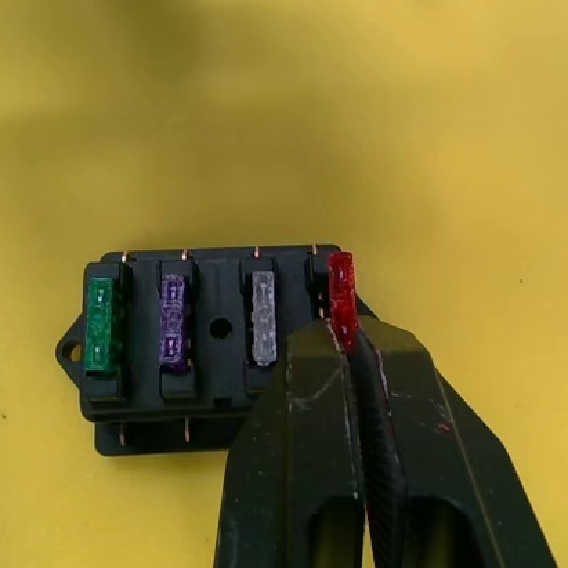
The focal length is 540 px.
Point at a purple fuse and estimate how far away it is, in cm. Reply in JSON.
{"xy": [174, 286], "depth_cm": 12.4}
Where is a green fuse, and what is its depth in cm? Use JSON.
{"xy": [104, 315], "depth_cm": 11.9}
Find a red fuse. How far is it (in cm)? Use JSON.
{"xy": [343, 300], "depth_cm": 10.1}
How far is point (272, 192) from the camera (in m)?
0.155
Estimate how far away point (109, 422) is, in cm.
12.5
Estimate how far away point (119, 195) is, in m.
0.150
